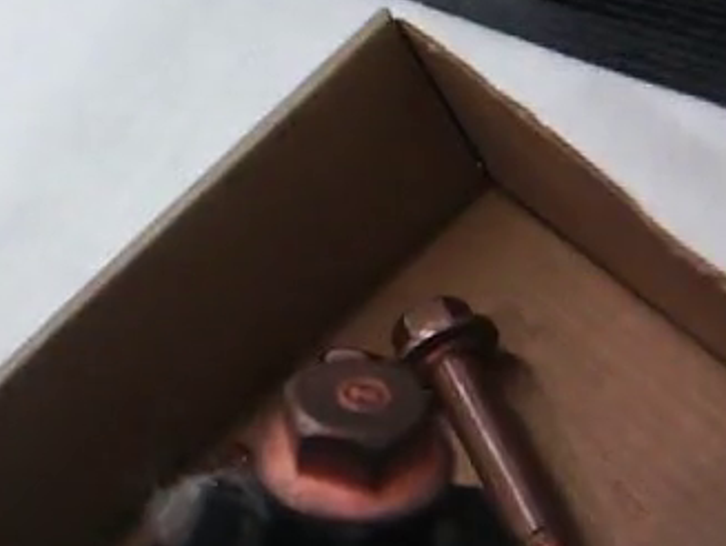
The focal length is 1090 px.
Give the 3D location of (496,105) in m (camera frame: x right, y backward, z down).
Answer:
(0.022, -0.180, -0.028)

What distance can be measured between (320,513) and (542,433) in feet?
0.311

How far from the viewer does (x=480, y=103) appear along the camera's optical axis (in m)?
0.186

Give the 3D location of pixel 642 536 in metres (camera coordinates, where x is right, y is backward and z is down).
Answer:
(0.045, -0.177, 0.043)

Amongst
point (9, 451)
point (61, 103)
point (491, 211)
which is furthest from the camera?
point (61, 103)

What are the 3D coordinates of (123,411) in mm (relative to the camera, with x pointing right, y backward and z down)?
(-45, -202, 26)

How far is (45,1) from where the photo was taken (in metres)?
0.323

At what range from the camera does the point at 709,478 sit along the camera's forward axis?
0.178m

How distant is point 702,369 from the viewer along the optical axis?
0.187 meters

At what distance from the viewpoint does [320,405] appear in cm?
10.9

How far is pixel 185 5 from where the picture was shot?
295 mm

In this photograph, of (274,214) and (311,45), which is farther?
(311,45)

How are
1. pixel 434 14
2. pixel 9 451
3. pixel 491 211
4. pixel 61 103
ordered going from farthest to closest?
pixel 61 103 > pixel 434 14 > pixel 491 211 > pixel 9 451

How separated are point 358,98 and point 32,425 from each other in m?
0.082

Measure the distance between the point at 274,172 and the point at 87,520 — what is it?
0.256ft

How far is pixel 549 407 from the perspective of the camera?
195 millimetres

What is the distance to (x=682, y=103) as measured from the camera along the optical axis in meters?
0.218

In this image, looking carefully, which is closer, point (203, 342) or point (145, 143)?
point (203, 342)

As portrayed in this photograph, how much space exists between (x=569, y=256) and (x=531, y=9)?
6.7 centimetres

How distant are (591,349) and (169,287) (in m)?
0.077

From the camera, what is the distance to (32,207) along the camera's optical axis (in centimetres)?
27.9

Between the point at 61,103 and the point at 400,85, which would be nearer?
the point at 400,85

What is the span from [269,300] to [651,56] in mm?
94
